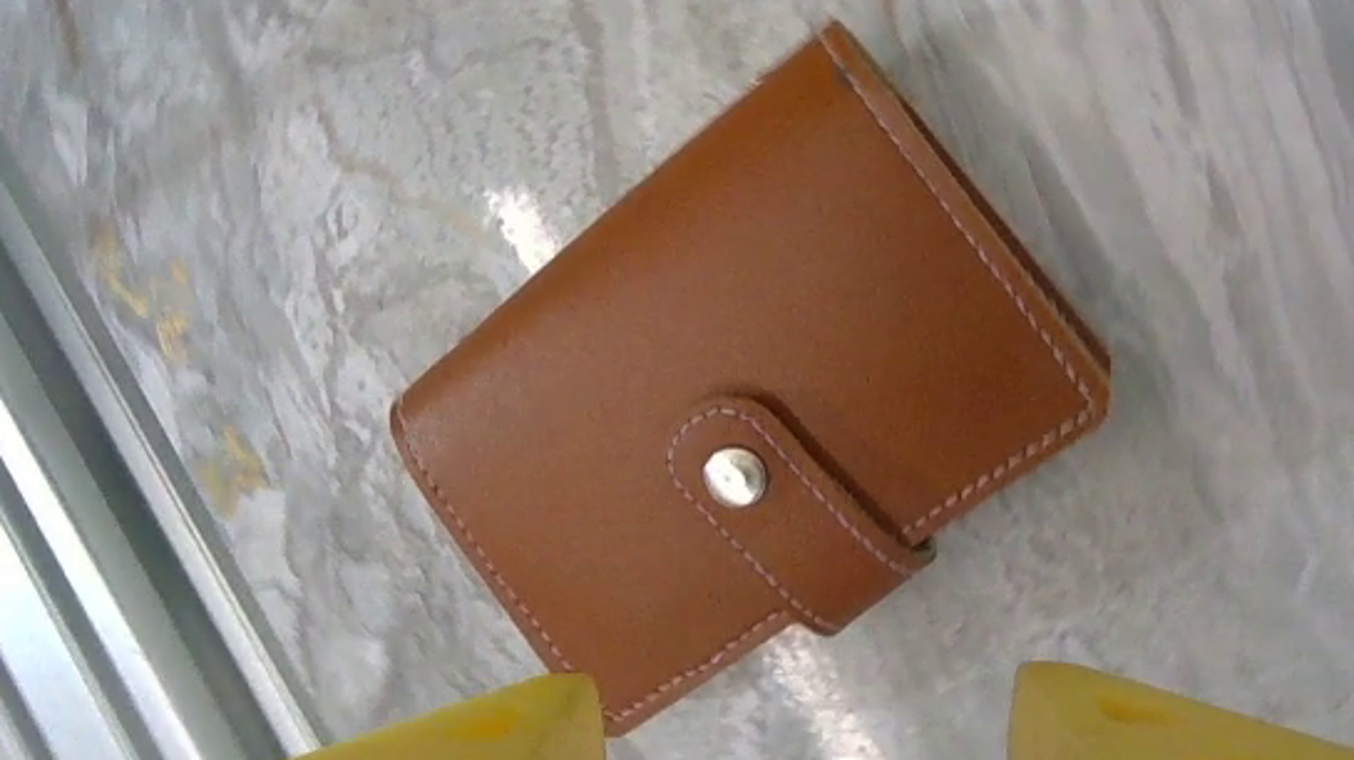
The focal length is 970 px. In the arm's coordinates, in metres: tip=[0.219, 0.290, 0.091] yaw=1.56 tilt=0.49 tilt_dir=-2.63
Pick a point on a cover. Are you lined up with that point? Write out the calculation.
Cover: at (746, 470)
Spot straight below the gripper: (900, 569)
Error right in the image ≈ -0.022 m
Error up in the image ≈ 0.016 m
Image right, in the arm's axes = (cos(yaw), sin(yaw)) = (cos(1.56), sin(1.56)) = (0.011, 1.000)
Image up, in the arm's axes = (-sin(yaw), cos(yaw)) = (-1.000, 0.011)
Move = error right × image right + error up × image up = -0.022 × (0.011, 1.000) + 0.016 × (-1.000, 0.011) = (-0.016, -0.022) m
New position = tip + move = (0.219, 0.290) + (-0.016, -0.022) = (0.203, 0.268) m
Distance to move = √((-0.016)² + (-0.022)²) = 0.027 m
Lined up (within 0.02 m)? 0.027 ≥ 0.02, so no
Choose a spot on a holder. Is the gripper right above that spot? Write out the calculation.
Holder: at (73, 572)
Spot straight below the gripper: (900, 569)
Error right in the image ≈ -0.195 m
Error up in the image ≈ -0.015 m
Image right, in the arm's axes = (cos(yaw), sin(yaw)) = (cos(1.56), sin(1.56)) = (0.011, 1.000)
Image up, in the arm's axes = (-sin(yaw), cos(yaw)) = (-1.000, 0.011)
Move = error right × image right + error up × image up = -0.195 × (0.011, 1.000) + (-0.015) × (-1.000, 0.011) = (0.013, -0.195) m
New position = tip + move = (0.219, 0.290) + (0.013, -0.195) = (0.232, 0.095) m
Distance to move = √(0.013² + (-0.195)²) = 0.195 m
Lined up (within 0.02 m)? 0.195 ≥ 0.02, so no
